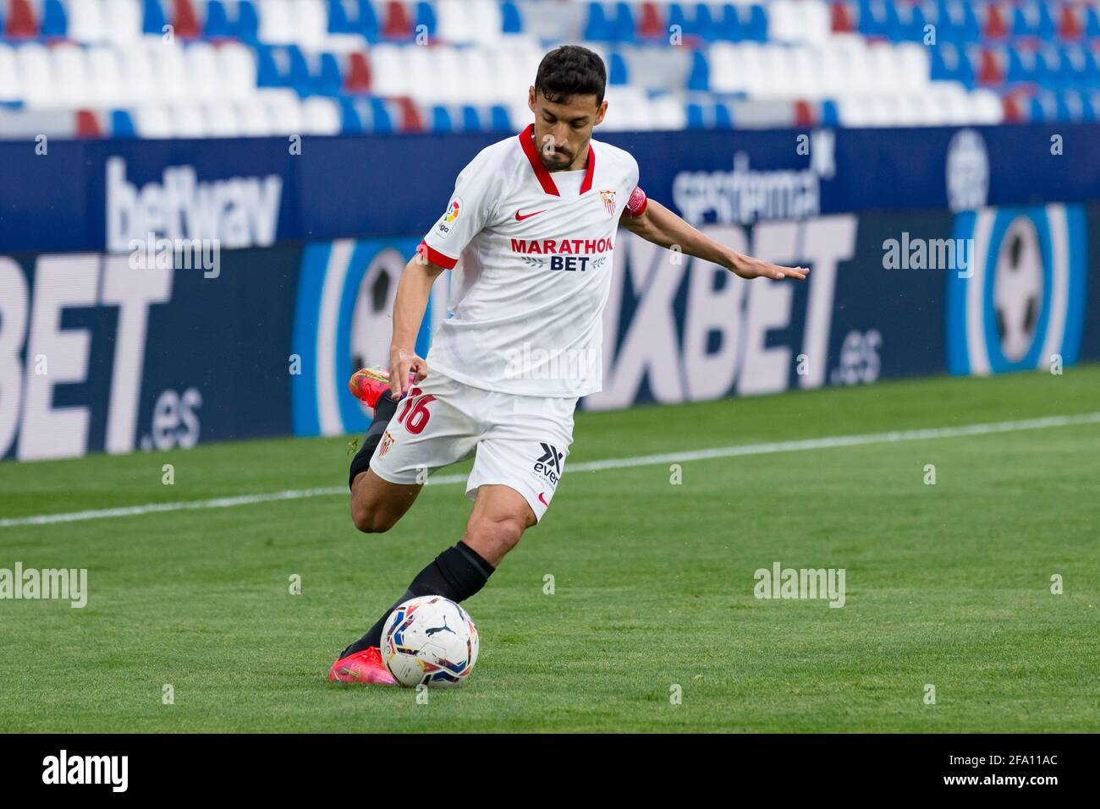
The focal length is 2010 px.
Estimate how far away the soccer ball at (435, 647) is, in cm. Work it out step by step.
Endpoints: (380, 641), (479, 641)
True size ~ 30.3 cm
Apparent size = 479 - 380 = 99 px
Distance from the camera = focal length * true size / apparent size = 2010 * 30.3 / 99 = 615.2 cm
